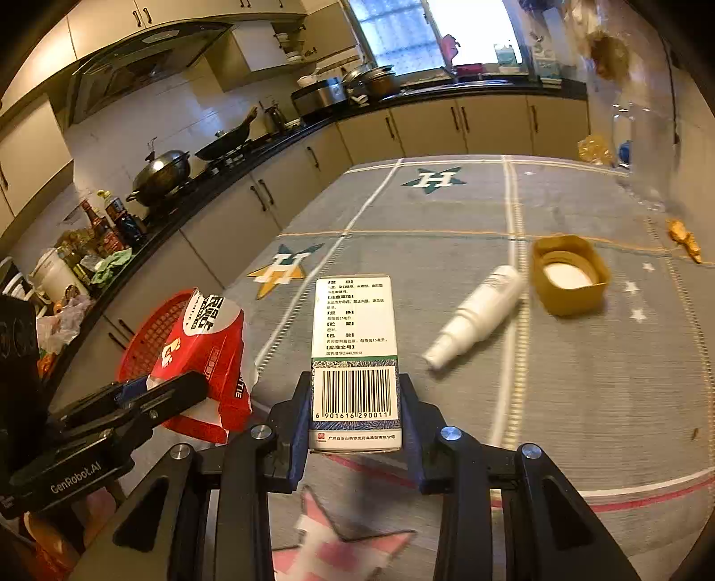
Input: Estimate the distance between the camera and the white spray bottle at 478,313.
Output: 16.8 cm
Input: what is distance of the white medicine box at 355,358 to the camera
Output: 10.4 cm
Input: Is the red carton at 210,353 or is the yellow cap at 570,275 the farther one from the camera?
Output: The yellow cap
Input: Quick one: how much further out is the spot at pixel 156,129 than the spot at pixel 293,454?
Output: 86.3 cm
